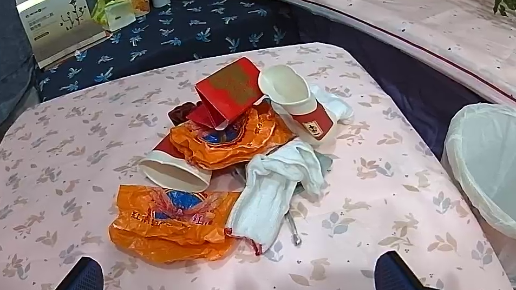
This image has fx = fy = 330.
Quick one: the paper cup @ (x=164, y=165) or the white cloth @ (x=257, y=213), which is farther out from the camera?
paper cup
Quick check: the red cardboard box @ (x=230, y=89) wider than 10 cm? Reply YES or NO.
NO
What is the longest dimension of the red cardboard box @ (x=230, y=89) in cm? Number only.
9.8
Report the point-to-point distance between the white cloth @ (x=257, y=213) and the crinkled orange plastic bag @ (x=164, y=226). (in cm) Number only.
9.7
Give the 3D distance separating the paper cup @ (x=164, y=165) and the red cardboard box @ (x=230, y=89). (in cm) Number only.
11.2
